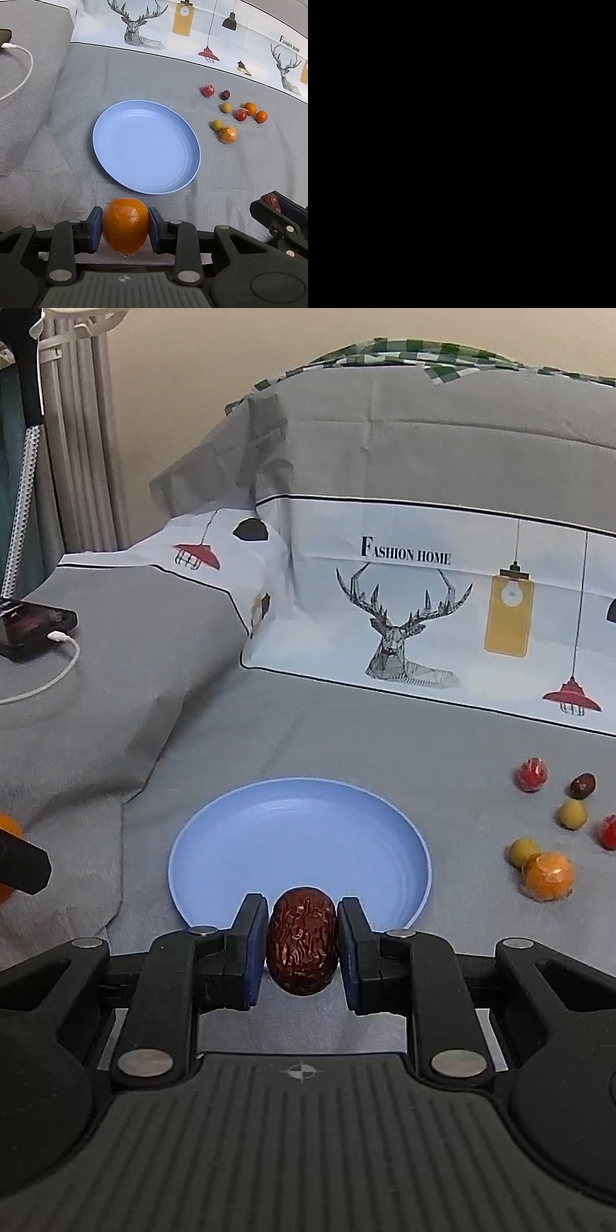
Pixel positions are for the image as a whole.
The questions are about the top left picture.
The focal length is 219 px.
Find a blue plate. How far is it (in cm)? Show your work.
Pixel: (147, 145)
Opposite edges: (95, 122), (197, 172)
Apparent span = sqrt((197 - 95)^2 + (172 - 122)^2) = 114 px
Actual span: about 20.2 cm
Depth = focal length * actual span / apparent span = 219 * 20.2 / 114 = 38.8 cm
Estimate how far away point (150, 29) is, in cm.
59.8
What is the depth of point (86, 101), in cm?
43.5
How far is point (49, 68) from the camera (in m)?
0.33
